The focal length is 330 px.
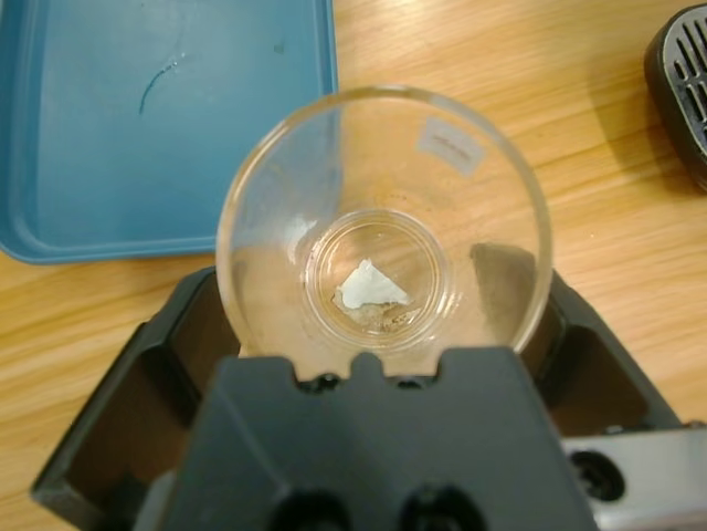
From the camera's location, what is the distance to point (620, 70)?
156 mm

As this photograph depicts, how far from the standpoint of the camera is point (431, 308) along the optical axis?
147 mm

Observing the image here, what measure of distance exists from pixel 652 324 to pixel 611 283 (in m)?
0.026

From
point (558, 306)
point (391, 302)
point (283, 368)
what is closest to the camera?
point (283, 368)

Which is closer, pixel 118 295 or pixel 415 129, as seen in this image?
pixel 415 129

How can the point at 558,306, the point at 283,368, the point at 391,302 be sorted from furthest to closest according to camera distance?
1. the point at 391,302
2. the point at 558,306
3. the point at 283,368

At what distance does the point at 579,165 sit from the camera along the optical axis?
6.05 inches

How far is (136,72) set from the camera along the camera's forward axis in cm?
16.0

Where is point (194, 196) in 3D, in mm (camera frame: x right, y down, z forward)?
(-79, -43, 155)

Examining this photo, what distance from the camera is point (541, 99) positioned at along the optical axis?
0.156m

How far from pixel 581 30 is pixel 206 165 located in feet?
0.642

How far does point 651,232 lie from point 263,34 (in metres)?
0.208

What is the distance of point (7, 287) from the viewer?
0.156m

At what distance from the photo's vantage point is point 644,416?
5.9 centimetres

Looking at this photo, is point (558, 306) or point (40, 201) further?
point (40, 201)

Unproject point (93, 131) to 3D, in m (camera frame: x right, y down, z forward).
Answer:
(-0.132, -0.077, 0.159)

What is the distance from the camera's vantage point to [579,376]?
2.97 inches

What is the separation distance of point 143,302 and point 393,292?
118mm

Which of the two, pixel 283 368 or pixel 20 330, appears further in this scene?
pixel 20 330

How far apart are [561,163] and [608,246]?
0.145ft

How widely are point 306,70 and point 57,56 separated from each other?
0.132 metres

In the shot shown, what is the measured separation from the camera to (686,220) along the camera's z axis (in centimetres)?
15.0

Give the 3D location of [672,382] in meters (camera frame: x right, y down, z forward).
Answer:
(0.141, 0.043, 0.146)
